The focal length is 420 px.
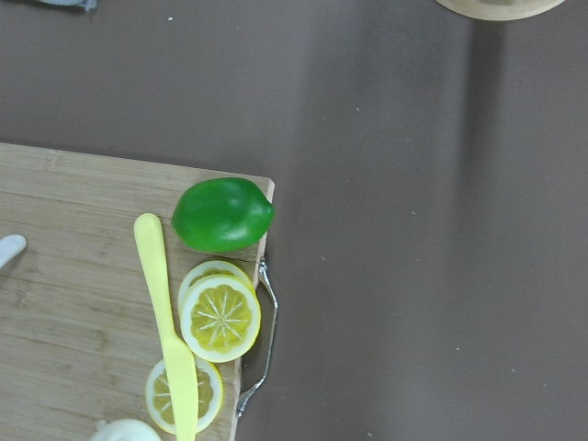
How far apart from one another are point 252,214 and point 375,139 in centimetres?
12.1

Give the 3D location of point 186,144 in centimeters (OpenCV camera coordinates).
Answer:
(-9.0, -6.2, 35.4)

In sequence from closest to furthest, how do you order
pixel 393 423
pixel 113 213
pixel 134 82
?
pixel 393 423 < pixel 113 213 < pixel 134 82

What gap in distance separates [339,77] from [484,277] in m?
0.190

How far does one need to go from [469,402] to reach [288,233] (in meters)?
0.178

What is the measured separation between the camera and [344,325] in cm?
31.9

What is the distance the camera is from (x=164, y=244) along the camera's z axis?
1.079 feet

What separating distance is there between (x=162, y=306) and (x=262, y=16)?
0.250 meters

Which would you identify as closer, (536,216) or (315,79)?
(536,216)

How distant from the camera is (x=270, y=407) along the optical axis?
31.8 centimetres

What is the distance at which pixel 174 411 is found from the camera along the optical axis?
30.5cm

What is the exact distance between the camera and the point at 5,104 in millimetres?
386

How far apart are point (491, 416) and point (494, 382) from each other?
0.023 metres

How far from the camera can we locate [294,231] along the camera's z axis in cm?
33.2

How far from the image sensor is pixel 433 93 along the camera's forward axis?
0.331 meters

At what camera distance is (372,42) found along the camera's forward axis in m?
0.342

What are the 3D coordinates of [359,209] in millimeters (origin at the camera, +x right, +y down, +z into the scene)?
(50, -8, 328)

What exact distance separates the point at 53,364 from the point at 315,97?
0.298 metres

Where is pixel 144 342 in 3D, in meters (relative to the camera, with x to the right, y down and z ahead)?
(-0.115, 0.095, 0.326)

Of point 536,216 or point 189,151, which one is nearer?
point 536,216

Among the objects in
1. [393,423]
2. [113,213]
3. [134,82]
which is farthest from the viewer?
[134,82]

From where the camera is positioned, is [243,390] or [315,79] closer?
[243,390]

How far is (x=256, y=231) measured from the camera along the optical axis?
0.286 meters
